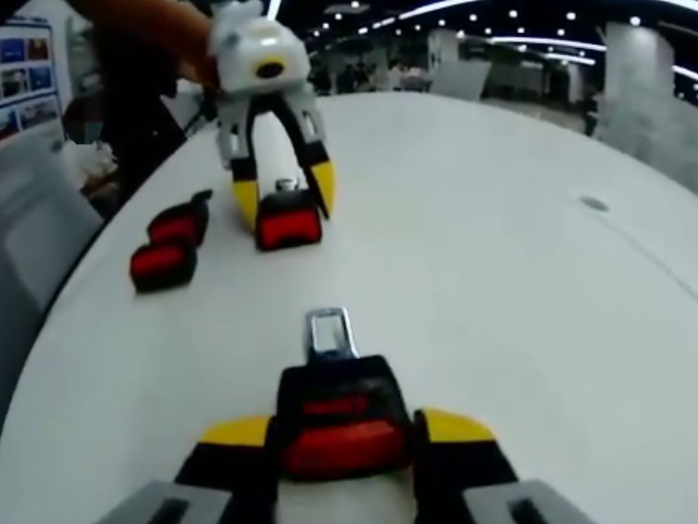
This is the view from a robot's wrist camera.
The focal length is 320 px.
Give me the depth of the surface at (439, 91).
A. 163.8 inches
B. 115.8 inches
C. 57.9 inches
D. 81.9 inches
C
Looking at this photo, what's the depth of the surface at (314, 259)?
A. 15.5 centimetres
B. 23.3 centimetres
B
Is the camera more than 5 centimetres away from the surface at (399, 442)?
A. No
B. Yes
B
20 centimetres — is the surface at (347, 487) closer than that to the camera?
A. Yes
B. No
A
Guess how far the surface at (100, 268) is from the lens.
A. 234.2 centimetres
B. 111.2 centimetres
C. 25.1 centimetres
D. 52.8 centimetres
C
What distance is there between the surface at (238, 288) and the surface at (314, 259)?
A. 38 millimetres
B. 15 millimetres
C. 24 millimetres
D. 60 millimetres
D
